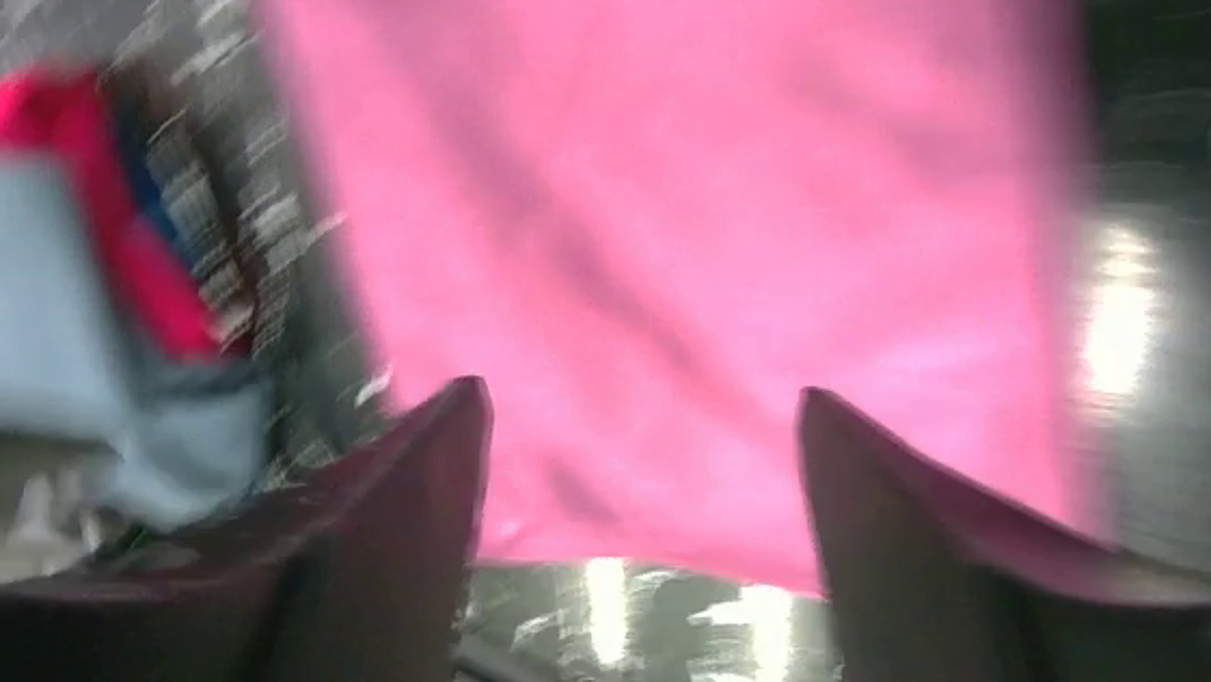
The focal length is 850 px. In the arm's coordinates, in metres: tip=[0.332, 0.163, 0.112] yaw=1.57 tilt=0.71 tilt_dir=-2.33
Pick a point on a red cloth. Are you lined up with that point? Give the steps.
Red cloth: pixel (46, 113)
Where the gripper would land if it went straight down: (834, 235)
Error right in the picture ≈ -0.362 m
Error up in the picture ≈ 0.005 m
Picture right, in the arm's axes = (cos(yaw), sin(yaw)) = (cos(1.57), sin(1.57)) = (0.001, 1.000)
Picture up, in the arm's axes = (-sin(yaw), cos(yaw)) = (-1.000, 0.001)
Move = error right · picture right + error up · picture up = -0.362 · (0.001, 1.000) + 0.005 · (-1.000, 0.001) = (-0.005, -0.362) m
New position = tip + move = (0.332, 0.163) + (-0.005, -0.362) = (0.327, -0.199) m
Length of the move = √((-0.005)² + (-0.362)²) = 0.362 m
Lined up (within 0.02 m)? 0.362 ≥ 0.02, so no
